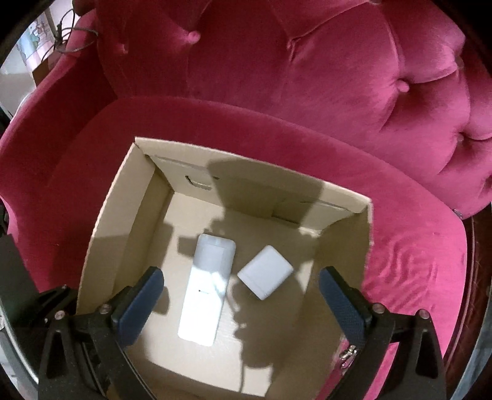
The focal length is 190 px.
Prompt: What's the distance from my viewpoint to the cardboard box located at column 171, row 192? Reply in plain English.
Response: Roughly 24.7 cm from the viewpoint.

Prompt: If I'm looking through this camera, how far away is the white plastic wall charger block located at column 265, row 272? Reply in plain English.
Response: Approximately 19.3 cm.

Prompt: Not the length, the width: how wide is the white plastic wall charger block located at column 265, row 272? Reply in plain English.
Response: Something like 4.9 cm.

